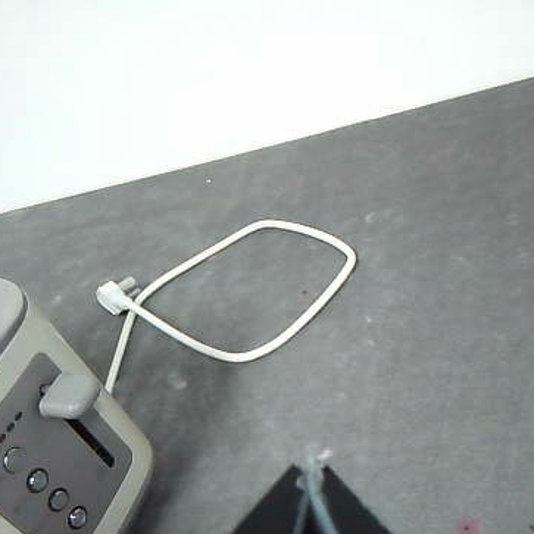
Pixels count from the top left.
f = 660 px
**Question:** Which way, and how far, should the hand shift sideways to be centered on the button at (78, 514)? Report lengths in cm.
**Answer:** 14.7 cm to the left.

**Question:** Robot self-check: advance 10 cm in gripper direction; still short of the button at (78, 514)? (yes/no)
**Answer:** Yes.

